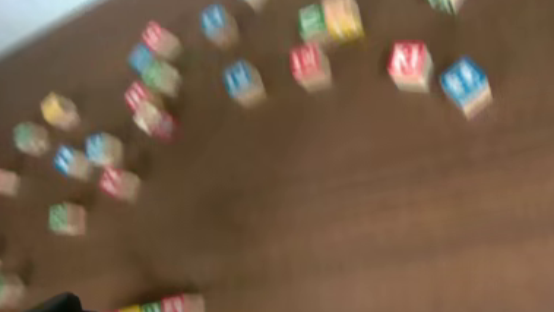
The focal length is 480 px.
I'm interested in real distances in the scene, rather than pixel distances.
What's the spatial distance between the spot at (453,277) and the spot at (66,164)? Tell me briefly.
Answer: I get 50.6 centimetres.
what is distance between the spot at (334,49) and the spot at (266,176)
Tell me briefly.
Answer: 15.6 centimetres or so.
Depth check: which is nearer the camera, the spot at (59,9) or the spot at (154,293)? Tell me briefly.
Answer: Should be the spot at (154,293).
